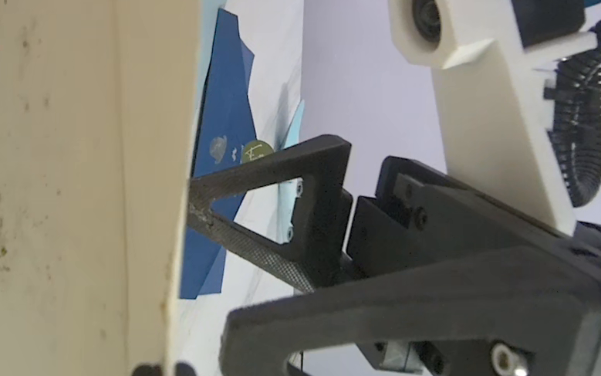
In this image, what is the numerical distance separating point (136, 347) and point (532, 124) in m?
0.138

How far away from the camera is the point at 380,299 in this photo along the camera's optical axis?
0.137 m

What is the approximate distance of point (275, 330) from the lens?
0.439ft

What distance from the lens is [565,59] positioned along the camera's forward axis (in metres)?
0.192

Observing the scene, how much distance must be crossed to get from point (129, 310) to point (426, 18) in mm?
136

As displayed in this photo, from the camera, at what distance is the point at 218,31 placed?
421mm

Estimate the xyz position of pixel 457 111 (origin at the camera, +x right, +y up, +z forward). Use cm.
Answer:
(5.3, 2.7, 20.2)

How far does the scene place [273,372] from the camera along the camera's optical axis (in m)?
0.137

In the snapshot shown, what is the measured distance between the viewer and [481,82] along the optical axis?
0.185m

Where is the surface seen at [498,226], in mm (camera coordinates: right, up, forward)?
(53, -8, 171)

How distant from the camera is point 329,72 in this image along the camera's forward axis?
2.619 feet

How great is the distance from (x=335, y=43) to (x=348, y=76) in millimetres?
49

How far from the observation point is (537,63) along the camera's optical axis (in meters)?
0.177

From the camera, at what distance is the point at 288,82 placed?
686mm

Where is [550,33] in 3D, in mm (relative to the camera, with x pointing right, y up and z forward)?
(74, 46, 179)
